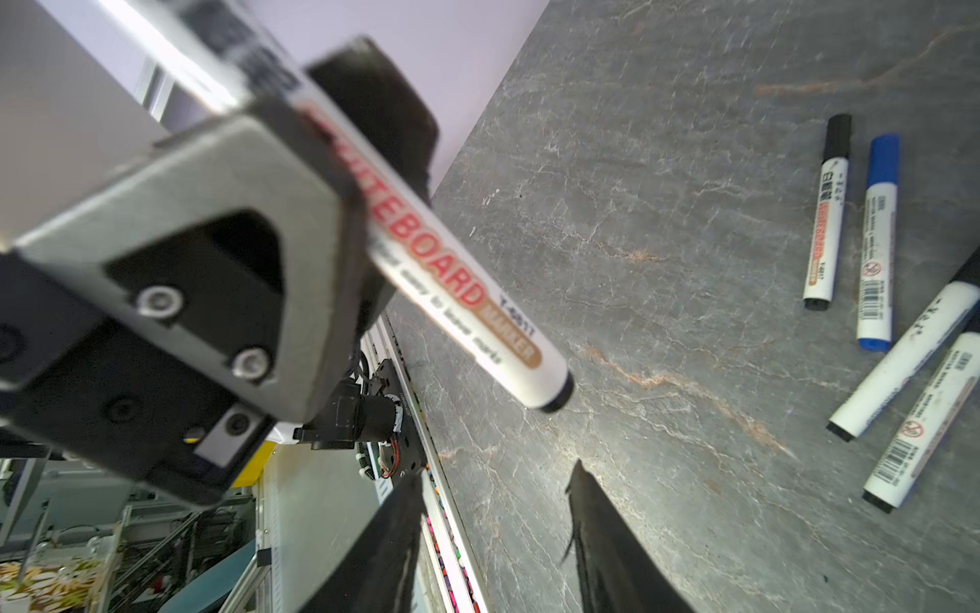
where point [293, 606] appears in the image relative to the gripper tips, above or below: Below
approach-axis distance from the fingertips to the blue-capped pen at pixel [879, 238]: 15cm
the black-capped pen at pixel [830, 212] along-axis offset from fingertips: 17cm
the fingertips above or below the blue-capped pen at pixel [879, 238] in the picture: Below
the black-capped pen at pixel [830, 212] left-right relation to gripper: Right
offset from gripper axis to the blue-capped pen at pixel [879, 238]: Right: 25cm; up: 2cm
